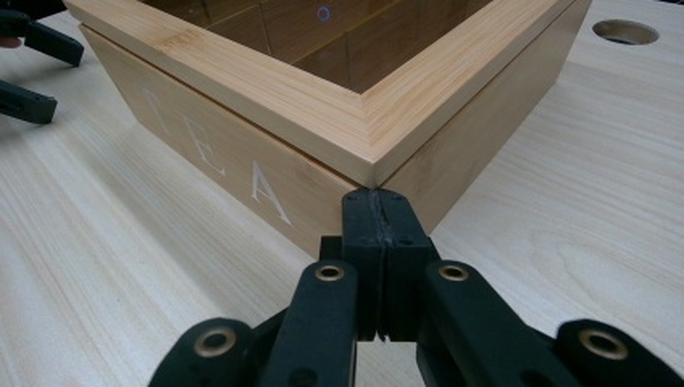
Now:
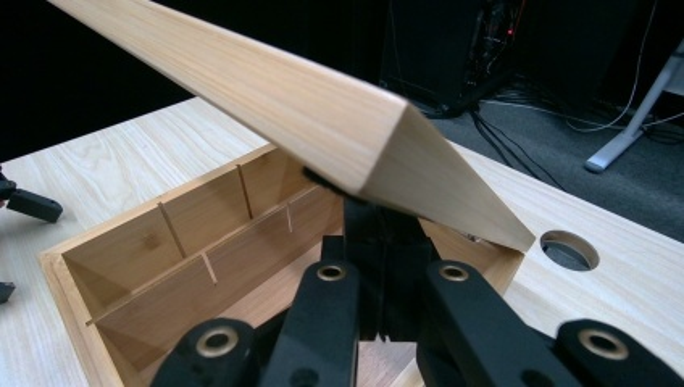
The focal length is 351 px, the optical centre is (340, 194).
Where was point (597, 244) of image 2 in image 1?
[655, 24]
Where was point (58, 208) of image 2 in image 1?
[79, 46]
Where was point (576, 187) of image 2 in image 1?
hidden
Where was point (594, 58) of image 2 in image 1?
out of view
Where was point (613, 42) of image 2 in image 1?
out of view
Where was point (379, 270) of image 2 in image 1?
on the gripper
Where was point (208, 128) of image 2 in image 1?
out of view
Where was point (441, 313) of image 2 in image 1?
on the gripper
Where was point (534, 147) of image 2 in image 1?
hidden
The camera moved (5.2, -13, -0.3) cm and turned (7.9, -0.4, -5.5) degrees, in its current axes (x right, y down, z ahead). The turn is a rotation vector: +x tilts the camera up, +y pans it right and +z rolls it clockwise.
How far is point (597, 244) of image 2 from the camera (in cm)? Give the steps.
Same point in image 1: (655, 24)
Lens distortion: small
Corrected for the turn = (655, 24) rotated by (-7.9, 0.4, 5.5) degrees = (656, 108)
Disparity in y = 108 - 244 = -136 px
Pixels from centre = 108 - 194 = -86 px
Depth = (focal length * move down - pixels from centre * move ahead) / disparity = (351 * (-13) - (-86) * (-0.3)) / (-136) = (-4563 - 25.8) / (-136) = -4588.8 / (-136) = 33.7 cm
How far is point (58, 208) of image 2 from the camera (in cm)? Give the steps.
Same point in image 1: (79, 46)
Lens distortion: small
Corrected for the turn = (79, 46) rotated by (-7.9, 0.4, 5.5) degrees = (108, 78)
Disparity in y = 78 - 208 = -130 px
Pixels from centre = 78 - 194 = -116 px
Depth = (focal length * move down - pixels from centre * move ahead) / disparity = (351 * (-13) - (-116) * (-0.3)) / (-130) = (-4563 - 34.8) / (-130) = -4597.8 / (-130) = 35.4 cm
